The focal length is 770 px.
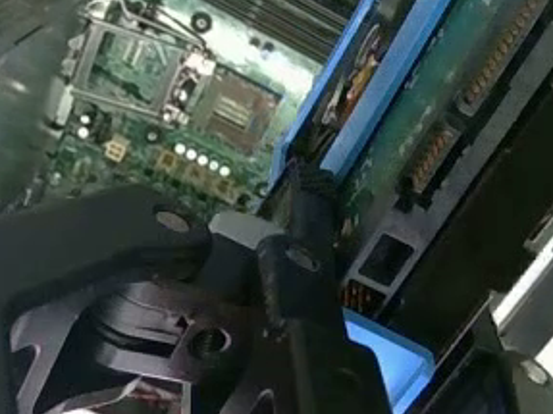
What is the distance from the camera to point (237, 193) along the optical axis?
1.578ft

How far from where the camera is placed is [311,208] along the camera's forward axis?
0.138 metres

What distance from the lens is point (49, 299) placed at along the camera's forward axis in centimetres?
8.8

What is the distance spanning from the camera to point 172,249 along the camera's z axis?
0.105 m

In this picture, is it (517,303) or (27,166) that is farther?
(27,166)

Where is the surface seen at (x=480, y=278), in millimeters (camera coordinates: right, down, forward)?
(33, 12, 122)

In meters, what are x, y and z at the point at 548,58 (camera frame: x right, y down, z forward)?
(0.038, -0.021, 0.107)

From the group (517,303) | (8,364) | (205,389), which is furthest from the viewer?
(517,303)

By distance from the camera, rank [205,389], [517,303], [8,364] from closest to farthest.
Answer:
[8,364] → [205,389] → [517,303]

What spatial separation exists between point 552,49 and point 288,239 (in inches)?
1.86

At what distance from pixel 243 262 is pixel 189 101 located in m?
0.348

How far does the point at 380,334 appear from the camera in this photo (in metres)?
0.120

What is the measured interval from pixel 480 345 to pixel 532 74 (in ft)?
0.151

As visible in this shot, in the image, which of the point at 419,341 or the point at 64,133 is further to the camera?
the point at 64,133

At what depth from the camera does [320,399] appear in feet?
0.269

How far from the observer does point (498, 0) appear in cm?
11.0

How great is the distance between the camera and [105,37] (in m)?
0.438

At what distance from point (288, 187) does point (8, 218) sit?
0.066 m

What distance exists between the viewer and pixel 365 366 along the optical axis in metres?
0.092

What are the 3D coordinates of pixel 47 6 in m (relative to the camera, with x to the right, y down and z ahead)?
(-0.110, -0.096, 0.389)

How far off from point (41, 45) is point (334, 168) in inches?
10.50

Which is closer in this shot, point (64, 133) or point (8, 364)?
point (8, 364)

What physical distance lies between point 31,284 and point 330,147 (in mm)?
89
